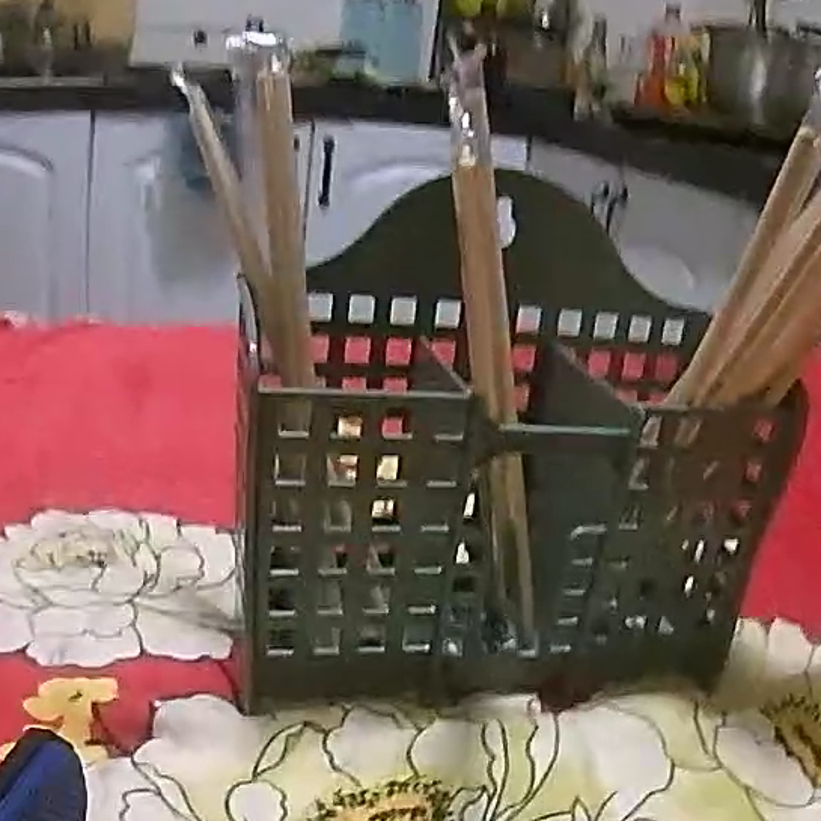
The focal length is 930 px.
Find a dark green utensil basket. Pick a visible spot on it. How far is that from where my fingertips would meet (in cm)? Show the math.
Where the fingertips would meet: pixel (447, 733), depth ≈ 13.1 cm
Dark green utensil basket: pixel (371, 588), depth ≈ 27.3 cm
Forward = object depth − fingertip depth = 27.3 − 13.1 = 14.2 cm
Right of the fingertips ≈ -2.3 cm
Down from the fingertips ≈ -0.6 cm
Total distance = √(forward² + right² + down²) = √(14.2² + (-2.3)² + (-0.6)²) = 14.4 cm
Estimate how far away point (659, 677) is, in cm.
31.6
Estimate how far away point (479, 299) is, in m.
0.229
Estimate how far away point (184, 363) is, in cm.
55.3
